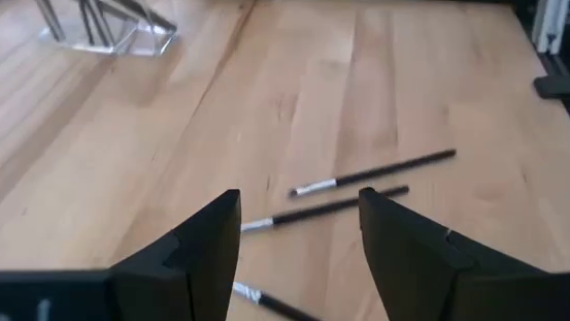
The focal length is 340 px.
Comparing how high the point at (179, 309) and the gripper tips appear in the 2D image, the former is lower.
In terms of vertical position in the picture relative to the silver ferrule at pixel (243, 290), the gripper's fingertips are further up.
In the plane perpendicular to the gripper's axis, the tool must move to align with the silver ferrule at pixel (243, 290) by 0.027 meters left and 0.097 meters down.
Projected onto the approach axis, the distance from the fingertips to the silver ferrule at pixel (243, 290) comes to 0.067 meters.
